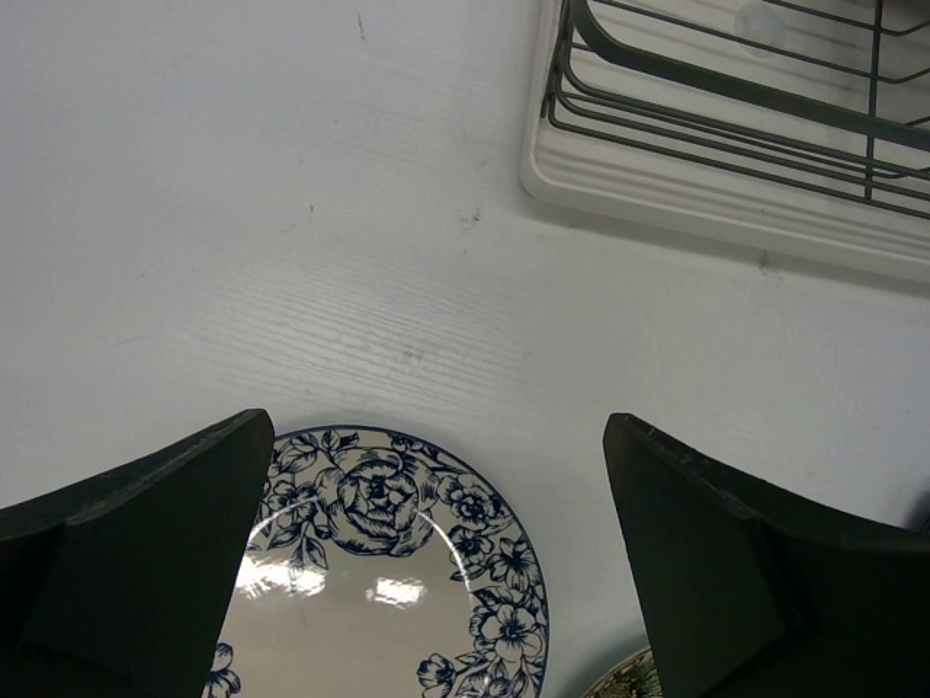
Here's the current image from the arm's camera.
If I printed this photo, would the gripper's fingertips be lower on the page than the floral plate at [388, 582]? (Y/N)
N
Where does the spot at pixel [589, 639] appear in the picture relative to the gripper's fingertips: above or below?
below
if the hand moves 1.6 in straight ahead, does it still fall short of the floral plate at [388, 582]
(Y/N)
N
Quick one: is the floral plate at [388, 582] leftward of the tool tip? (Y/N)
Y
